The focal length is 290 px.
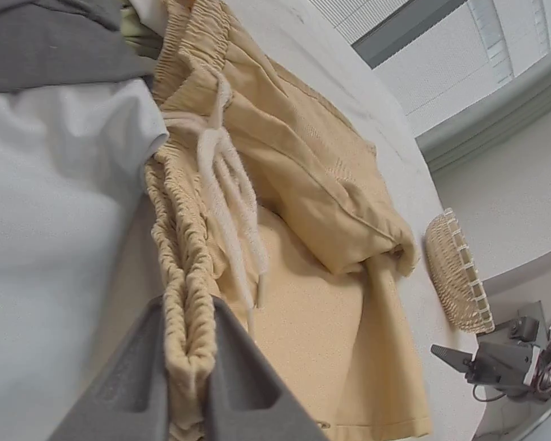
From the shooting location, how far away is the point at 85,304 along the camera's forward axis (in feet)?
0.34

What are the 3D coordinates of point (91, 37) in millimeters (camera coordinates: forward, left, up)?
(110, 91, 93)

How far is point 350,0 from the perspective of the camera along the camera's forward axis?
1117mm

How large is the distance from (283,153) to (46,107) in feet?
0.43

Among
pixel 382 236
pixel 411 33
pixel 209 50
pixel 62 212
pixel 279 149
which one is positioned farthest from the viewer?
pixel 411 33

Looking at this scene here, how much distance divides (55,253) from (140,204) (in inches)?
1.98

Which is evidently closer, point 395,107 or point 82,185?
point 82,185

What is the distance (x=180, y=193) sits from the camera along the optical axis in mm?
106

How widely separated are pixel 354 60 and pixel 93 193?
1.10 metres

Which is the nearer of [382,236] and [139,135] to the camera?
[139,135]

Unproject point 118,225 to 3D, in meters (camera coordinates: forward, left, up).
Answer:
(0.122, 0.070, -0.005)

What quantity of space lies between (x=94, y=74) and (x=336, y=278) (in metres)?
0.22

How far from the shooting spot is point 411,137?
1309 millimetres

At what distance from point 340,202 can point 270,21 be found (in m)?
0.37

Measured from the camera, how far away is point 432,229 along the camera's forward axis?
615 mm

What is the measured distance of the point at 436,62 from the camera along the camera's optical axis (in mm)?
1366

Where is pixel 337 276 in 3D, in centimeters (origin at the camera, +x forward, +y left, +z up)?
(25.1, -5.1, -4.6)

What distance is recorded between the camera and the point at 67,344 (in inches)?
3.62

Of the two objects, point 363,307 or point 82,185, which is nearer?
point 82,185

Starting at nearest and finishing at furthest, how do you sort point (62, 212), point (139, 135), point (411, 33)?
point (62, 212), point (139, 135), point (411, 33)

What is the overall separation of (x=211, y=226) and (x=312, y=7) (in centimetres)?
114.2

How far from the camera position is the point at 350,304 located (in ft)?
0.81

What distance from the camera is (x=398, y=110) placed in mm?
1379
